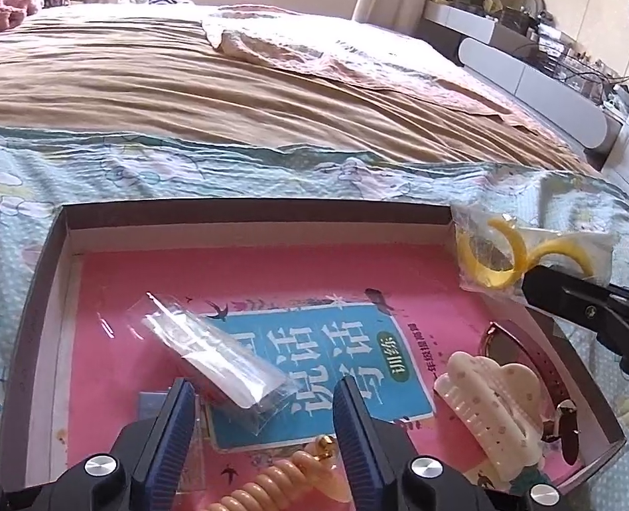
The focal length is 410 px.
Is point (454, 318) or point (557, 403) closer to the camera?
point (557, 403)

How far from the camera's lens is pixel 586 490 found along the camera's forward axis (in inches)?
7.33

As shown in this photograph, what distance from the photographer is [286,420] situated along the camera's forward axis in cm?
18.4

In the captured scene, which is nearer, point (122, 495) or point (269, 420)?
point (122, 495)

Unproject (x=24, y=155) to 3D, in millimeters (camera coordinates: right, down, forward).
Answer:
(-285, -109, 328)

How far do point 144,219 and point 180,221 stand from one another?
0.024 m

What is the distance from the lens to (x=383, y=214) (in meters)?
0.309

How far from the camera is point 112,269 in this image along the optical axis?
0.233 m

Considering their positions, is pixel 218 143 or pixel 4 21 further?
pixel 4 21

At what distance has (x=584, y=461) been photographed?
0.636 feet

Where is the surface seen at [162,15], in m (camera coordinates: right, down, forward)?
(-0.436, -0.756, 1.045)

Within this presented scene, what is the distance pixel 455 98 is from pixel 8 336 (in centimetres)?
88.0

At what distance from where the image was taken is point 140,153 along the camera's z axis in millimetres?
356

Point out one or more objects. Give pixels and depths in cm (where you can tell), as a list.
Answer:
- blue booklet (314, 366): 21.2 cm
- clear bag (215, 363)
- tray (43, 334): 16.5 cm

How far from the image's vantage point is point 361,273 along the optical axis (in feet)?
0.947

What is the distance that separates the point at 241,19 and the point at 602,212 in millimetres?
1151

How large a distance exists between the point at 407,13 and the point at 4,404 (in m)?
2.976

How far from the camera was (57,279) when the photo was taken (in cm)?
19.6
